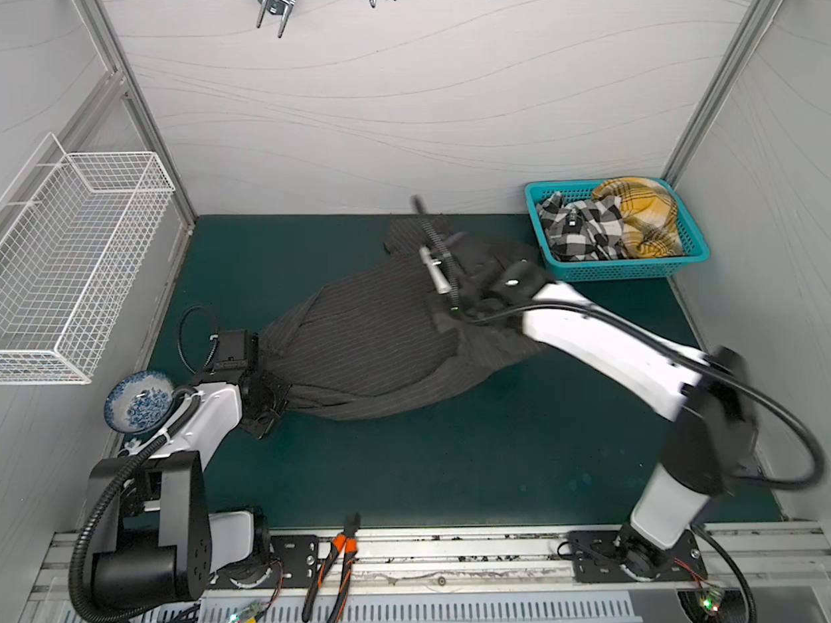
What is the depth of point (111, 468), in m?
0.436
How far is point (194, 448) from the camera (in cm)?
48.6
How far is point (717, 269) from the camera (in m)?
1.040
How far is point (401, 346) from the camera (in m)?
0.990
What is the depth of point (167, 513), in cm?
42.4
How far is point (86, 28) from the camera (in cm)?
87.7
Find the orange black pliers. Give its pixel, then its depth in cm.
(346, 545), 75.9 cm
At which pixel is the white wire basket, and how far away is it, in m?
(50, 271), 0.718 m
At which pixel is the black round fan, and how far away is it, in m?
(721, 615), 0.736 m
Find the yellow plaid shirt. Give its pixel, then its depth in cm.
(653, 230), 108.8 cm
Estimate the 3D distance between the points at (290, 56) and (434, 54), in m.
0.282
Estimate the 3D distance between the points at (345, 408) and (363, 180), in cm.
56.2
